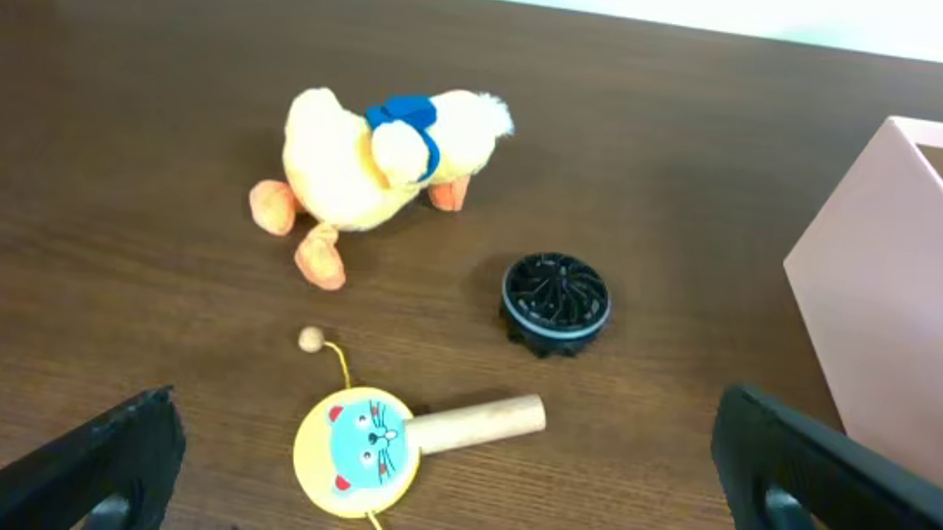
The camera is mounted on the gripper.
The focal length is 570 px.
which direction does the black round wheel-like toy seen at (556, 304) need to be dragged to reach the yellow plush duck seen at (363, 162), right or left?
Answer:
left
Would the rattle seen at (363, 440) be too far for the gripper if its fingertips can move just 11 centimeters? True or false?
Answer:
true
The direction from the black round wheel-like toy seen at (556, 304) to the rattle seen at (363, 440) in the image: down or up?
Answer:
down
